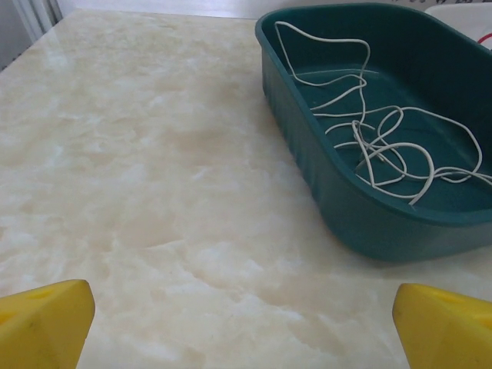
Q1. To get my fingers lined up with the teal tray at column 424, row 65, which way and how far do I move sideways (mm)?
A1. right: 166 mm

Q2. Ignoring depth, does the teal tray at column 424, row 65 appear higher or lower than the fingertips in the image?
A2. higher

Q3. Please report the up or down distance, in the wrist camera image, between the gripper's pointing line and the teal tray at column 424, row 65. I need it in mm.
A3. up: 52 mm

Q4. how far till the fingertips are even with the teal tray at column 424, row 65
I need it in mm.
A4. approximately 227 mm

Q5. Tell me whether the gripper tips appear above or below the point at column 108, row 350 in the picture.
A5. above

